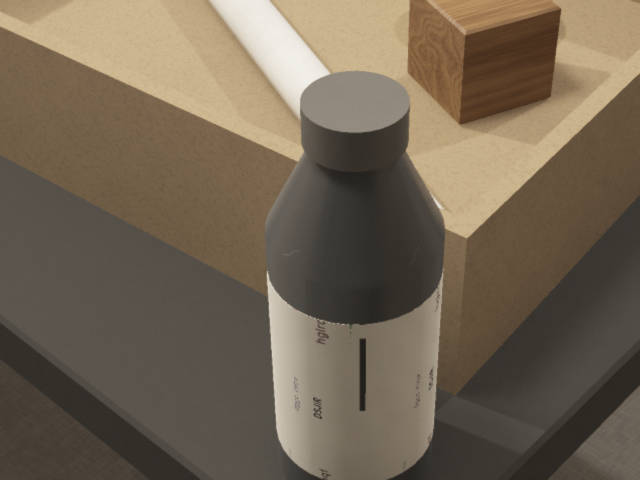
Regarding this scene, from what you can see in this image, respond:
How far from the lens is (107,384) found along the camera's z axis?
454 mm

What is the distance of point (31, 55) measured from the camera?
1.653 ft

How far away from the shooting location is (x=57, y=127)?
1.710 ft

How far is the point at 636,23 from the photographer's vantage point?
2.094 ft

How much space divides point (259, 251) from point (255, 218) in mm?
16

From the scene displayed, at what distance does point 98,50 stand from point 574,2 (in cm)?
25.3

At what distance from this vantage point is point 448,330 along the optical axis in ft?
1.409

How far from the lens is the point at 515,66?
563 millimetres

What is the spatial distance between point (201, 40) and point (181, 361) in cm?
22.7

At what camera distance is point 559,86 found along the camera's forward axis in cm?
59.5

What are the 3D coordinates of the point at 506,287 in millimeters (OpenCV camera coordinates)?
(68, 17, 446)

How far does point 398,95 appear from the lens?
13.20 inches

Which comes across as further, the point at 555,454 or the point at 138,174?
the point at 138,174

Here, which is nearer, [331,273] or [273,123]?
[331,273]

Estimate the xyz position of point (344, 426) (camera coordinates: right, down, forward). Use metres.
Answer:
(0.008, 0.058, 0.380)

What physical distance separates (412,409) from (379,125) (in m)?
0.104
